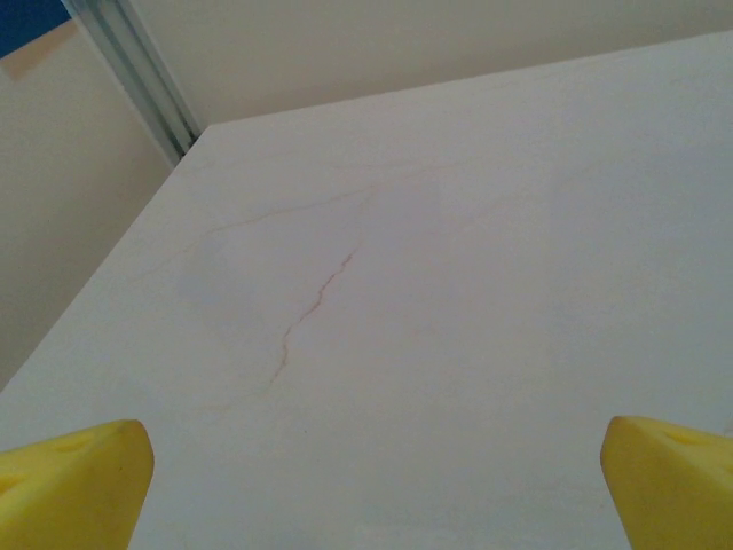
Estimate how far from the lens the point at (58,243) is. 37.1cm
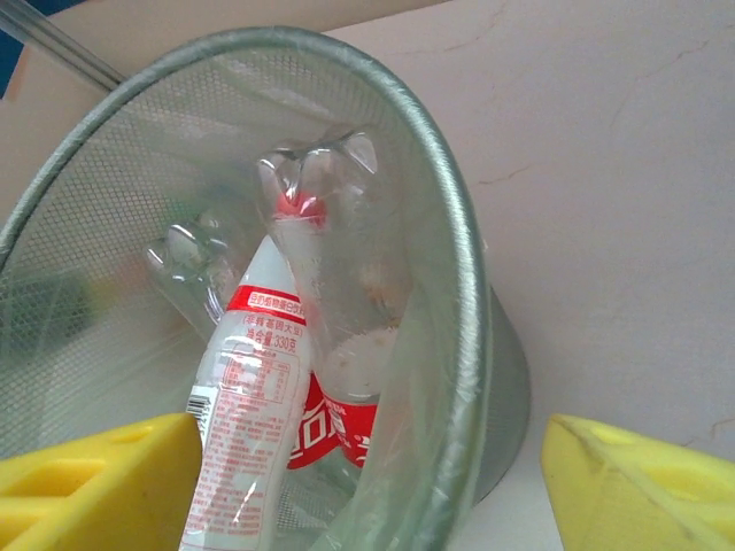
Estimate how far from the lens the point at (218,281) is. 26.5cm
